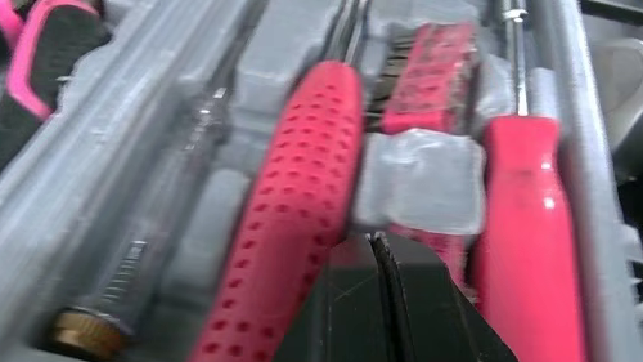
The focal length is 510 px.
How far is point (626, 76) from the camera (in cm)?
28.1
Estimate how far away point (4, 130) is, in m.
0.11
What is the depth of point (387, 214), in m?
0.12
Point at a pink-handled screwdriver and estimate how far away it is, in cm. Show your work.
Position in the image: (530, 250)
Edge pixels: (479, 237), (572, 227)
Span in the image = sqrt((572 - 479)**2 + (237 - 227)**2) = 94 px
Actual span ~ 2.2 cm
Depth = focal length * actual span / span in the image = 510 * 2.2 / 94 = 11.9 cm
